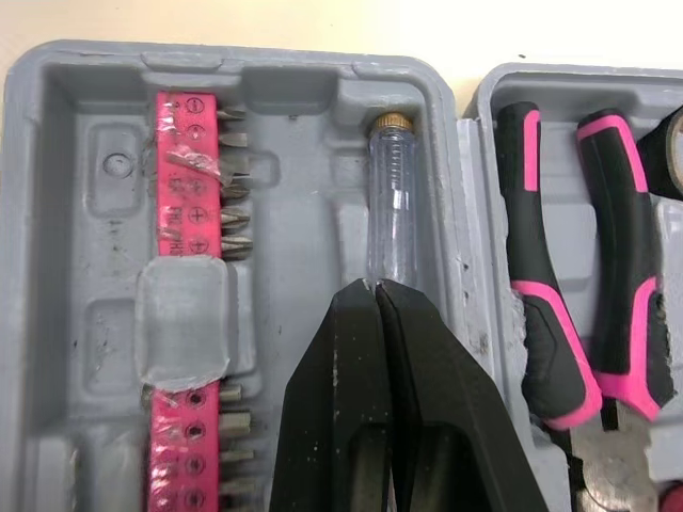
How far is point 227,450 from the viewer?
10.1 cm

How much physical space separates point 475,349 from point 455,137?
2.32 inches

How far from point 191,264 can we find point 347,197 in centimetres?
4.6

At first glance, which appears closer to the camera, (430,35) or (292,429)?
(292,429)

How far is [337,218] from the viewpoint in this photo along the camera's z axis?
0.117 m

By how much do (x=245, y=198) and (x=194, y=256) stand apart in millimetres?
23

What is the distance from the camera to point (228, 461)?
0.331 ft

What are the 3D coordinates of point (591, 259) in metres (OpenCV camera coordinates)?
(0.082, 0.001, 0.135)

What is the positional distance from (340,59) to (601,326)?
0.370 ft

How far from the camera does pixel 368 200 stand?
4.74 inches

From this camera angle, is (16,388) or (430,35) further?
(430,35)

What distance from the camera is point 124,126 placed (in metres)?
0.117

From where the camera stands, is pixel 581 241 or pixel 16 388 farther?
pixel 581 241

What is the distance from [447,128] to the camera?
11.7cm

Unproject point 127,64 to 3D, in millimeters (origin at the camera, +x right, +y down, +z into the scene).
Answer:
(-54, -48, 105)

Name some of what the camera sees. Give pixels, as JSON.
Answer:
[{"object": "clear screwdriver", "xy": [392, 214]}]

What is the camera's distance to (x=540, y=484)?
0.363 ft

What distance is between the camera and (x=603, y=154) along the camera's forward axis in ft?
0.441
